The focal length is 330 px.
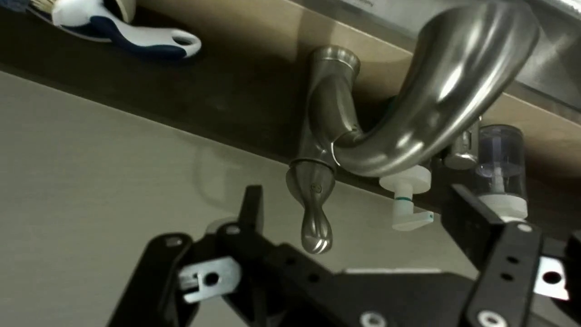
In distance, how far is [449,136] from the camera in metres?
0.167

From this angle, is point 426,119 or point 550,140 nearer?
point 426,119

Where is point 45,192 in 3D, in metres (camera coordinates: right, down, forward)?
(-0.274, 0.031, 0.369)

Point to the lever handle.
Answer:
[316, 223]

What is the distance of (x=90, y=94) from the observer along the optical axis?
0.400 metres

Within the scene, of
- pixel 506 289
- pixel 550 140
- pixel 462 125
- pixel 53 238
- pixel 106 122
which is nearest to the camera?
pixel 506 289

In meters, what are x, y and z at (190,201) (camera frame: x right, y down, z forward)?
(-0.125, 0.045, 0.410)

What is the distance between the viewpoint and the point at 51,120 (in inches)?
15.28

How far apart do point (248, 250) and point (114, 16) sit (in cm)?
34.9

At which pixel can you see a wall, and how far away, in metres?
(113, 204), 0.385 metres

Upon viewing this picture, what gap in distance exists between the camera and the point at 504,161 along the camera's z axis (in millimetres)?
431

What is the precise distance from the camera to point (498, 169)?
1.416ft

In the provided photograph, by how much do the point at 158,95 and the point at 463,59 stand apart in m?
0.366

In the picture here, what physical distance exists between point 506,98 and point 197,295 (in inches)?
16.90

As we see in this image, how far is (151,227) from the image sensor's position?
1.283 feet

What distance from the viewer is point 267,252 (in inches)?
3.81

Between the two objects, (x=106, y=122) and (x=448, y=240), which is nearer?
(x=106, y=122)

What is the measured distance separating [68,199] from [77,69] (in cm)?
15.6

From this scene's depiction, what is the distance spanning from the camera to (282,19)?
0.361 metres
